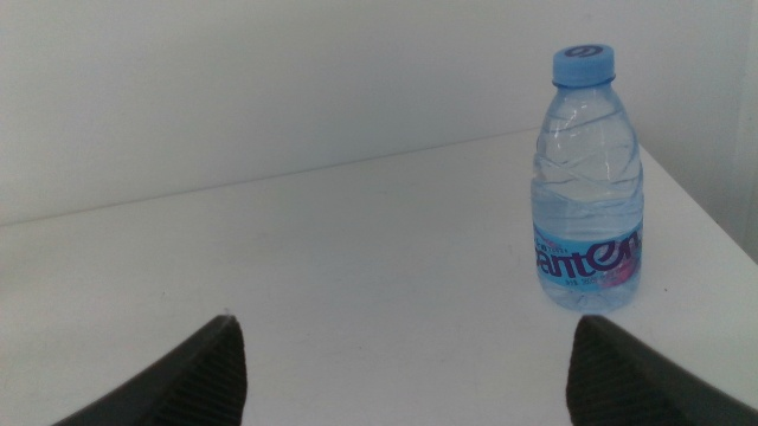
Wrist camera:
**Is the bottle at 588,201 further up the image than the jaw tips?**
yes

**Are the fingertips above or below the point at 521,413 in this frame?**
above

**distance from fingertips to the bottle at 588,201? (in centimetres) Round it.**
about 22 cm

